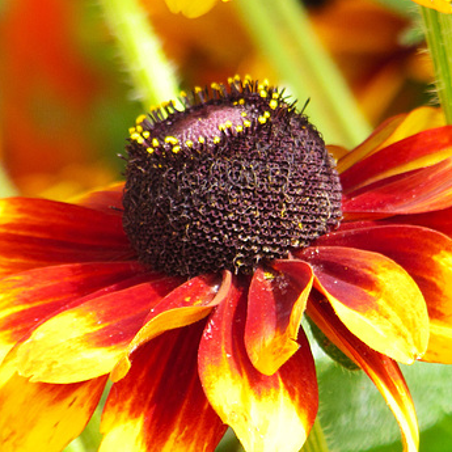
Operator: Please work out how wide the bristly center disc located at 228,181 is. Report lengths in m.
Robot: About 0.021 m, judging by the image.
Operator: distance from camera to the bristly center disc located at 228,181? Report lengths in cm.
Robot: It's roughly 15.4 cm from the lens.
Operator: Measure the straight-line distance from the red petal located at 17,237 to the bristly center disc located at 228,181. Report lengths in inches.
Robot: About 1.0 in apart.
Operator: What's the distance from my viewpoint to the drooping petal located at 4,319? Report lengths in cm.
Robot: Approximately 15.4 cm.
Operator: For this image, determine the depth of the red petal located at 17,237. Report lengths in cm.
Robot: It's about 16.5 cm away.
